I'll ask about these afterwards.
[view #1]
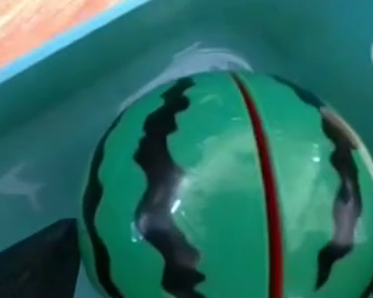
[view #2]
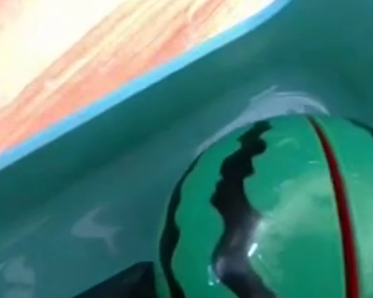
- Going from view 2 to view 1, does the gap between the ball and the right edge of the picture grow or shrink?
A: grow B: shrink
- A
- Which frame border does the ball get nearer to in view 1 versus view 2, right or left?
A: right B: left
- B
